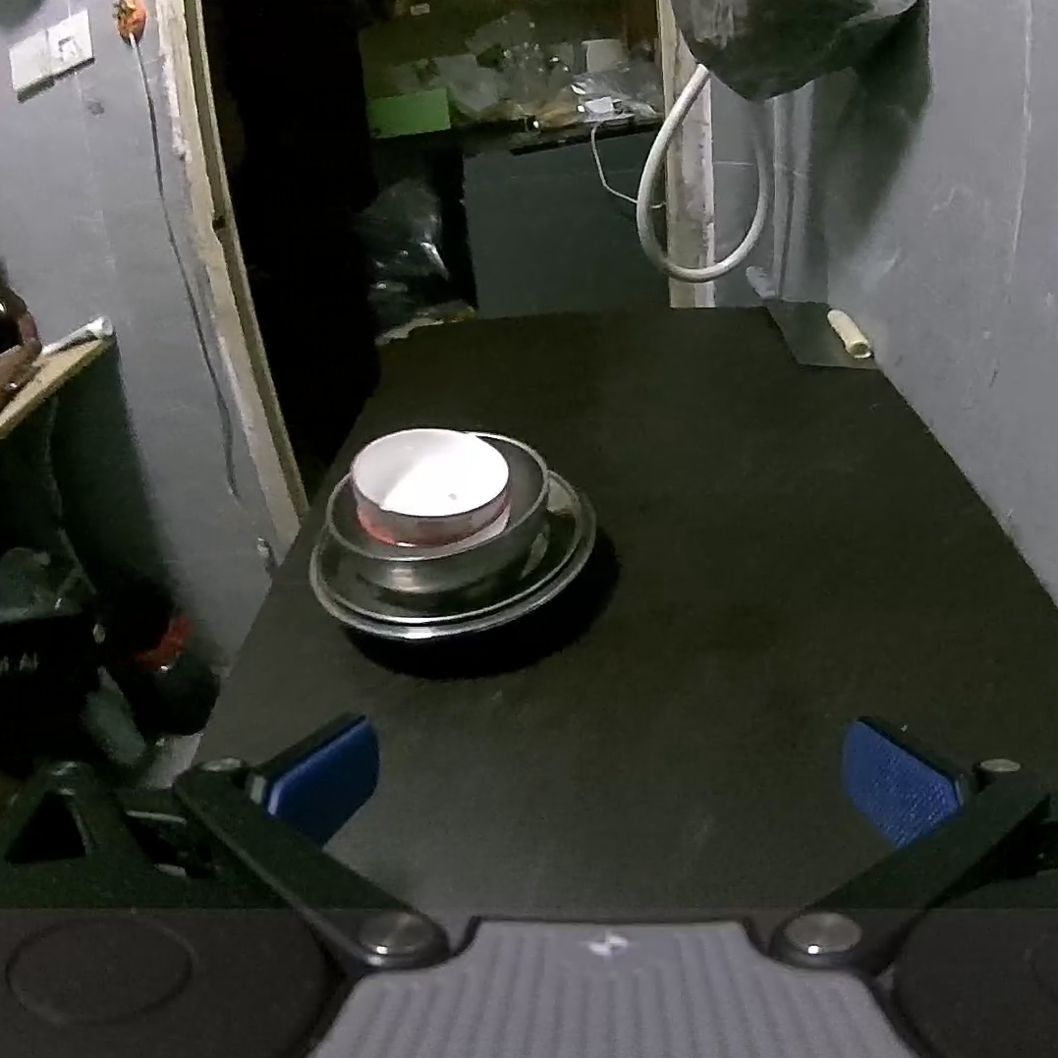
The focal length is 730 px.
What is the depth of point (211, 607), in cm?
132.2
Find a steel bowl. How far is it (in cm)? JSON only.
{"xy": [407, 570], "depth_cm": 36.1}
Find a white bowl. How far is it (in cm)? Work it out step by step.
Location: (429, 486)
Opposite edges: (353, 487), (507, 487)
Apparent size = 507 - 353 = 154 px
Real size ≈ 8.3 cm
Distance from the camera = focal length × real size / apparent size = 730 × 8.3 / 154 = 39.3 cm
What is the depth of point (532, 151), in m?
1.232
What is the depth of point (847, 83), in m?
0.608
